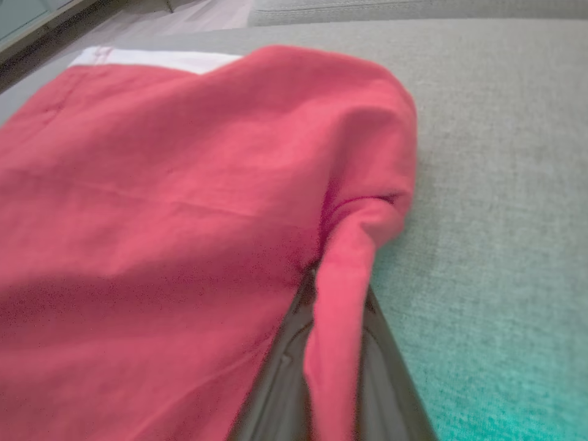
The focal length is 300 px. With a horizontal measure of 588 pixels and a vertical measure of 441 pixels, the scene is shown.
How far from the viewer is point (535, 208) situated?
97mm

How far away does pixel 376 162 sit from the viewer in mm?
96

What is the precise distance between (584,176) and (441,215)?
0.05m

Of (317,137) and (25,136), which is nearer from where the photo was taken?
(317,137)

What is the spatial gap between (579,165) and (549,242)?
39mm

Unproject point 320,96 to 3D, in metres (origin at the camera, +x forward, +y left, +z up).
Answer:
(0.104, -0.009, 0.041)

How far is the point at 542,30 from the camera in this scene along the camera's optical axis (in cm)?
17.2

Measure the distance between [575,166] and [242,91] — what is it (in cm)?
12.4

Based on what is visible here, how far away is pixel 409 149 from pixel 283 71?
4.8cm

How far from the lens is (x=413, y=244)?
4.09 inches

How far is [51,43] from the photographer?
1.97m

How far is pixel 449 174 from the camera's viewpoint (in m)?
0.12

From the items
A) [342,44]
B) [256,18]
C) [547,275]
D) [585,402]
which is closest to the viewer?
[585,402]

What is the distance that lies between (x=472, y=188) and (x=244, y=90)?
90 mm

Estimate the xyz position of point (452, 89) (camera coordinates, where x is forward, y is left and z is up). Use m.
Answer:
(0.150, -0.081, 0.067)

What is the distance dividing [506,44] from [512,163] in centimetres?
10.7

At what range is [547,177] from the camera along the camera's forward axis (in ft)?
0.34

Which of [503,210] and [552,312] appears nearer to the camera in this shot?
[552,312]

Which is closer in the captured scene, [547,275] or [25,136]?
[547,275]

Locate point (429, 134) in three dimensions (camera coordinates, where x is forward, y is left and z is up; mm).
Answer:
(134, -61, 39)

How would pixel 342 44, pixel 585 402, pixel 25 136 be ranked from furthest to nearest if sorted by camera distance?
1. pixel 342 44
2. pixel 25 136
3. pixel 585 402

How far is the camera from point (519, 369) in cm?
7.2

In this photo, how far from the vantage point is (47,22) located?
1.81 m
